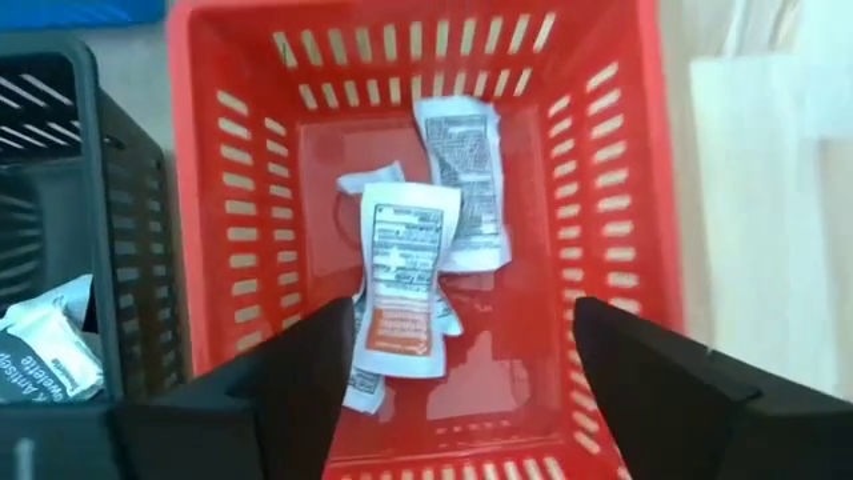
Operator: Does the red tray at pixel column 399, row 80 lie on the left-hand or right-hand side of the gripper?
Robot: Left.
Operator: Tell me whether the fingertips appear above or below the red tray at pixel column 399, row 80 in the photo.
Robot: Below.
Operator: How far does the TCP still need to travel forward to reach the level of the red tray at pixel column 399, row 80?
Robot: Around 4.7cm.
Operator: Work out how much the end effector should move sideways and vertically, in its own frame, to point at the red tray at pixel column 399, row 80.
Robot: Left by 2.0cm, up by 5.7cm.
